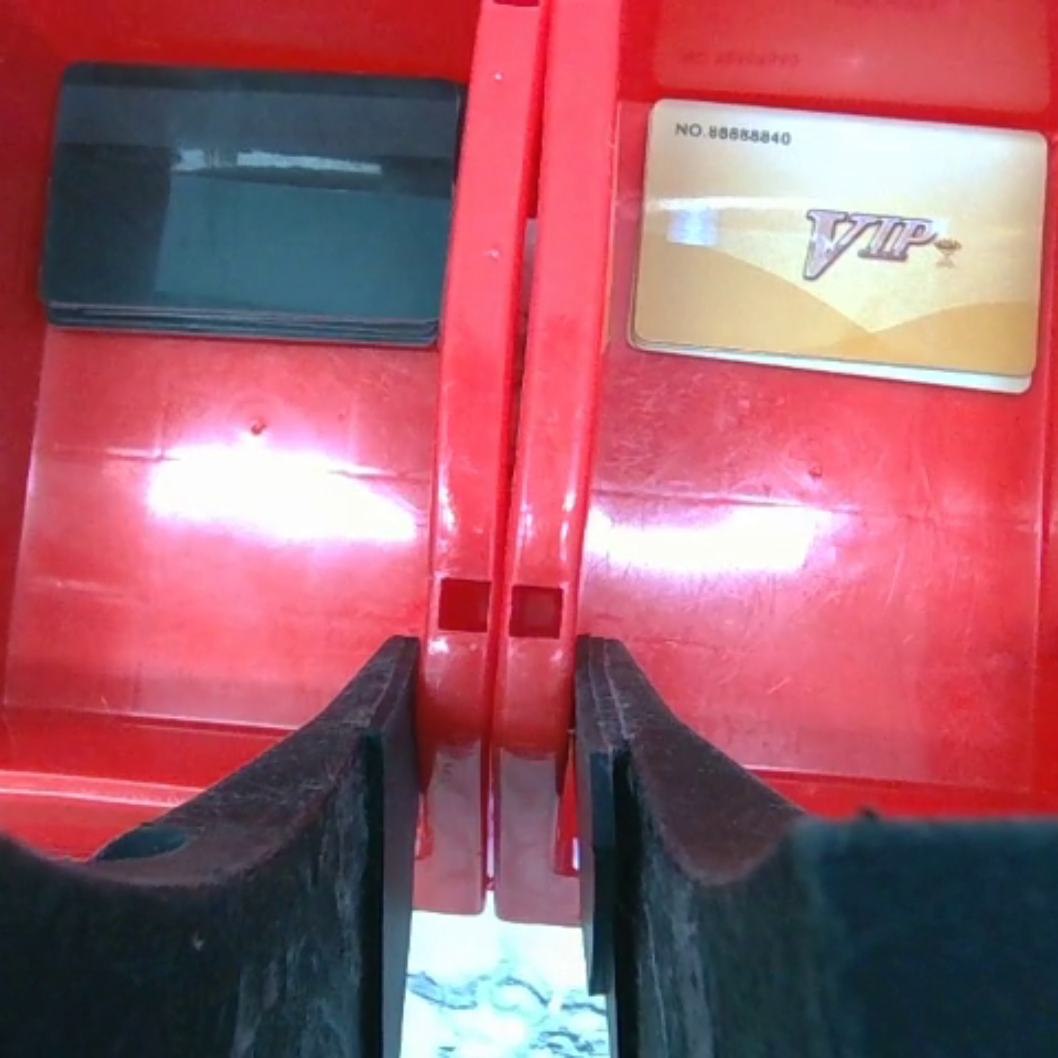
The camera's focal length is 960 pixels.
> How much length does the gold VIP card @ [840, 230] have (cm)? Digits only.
8.8
